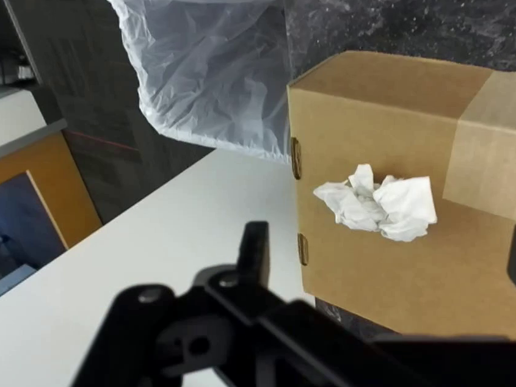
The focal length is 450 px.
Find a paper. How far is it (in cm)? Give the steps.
Location: (387, 207)
Edge pixels: (316, 189), (435, 213)
Apparent size = sqrt((435 - 316)**2 + (213 - 189)**2) = 121 px
Actual size ~ 7.6 cm
Depth = focal length * actual size / apparent size = 450 * 7.6 / 121 = 28.3 cm
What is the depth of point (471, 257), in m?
0.306
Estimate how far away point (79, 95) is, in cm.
231.2
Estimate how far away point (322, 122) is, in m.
0.313
